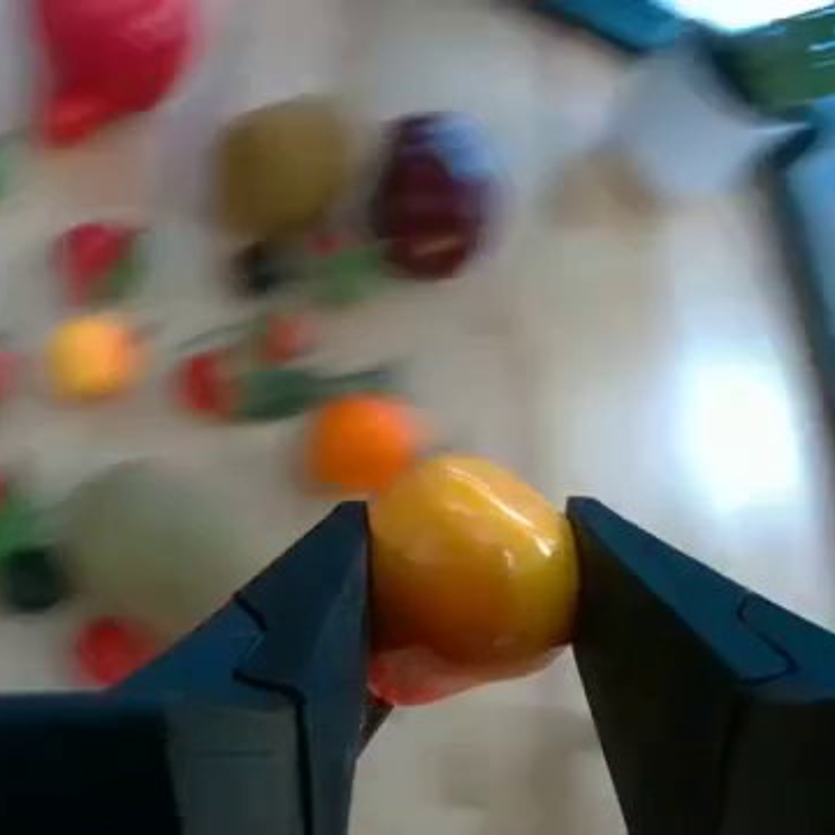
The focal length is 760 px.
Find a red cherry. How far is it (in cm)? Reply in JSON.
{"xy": [119, 645], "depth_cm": 24.7}
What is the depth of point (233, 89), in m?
0.398
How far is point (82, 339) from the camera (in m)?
0.276
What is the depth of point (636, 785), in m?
0.079
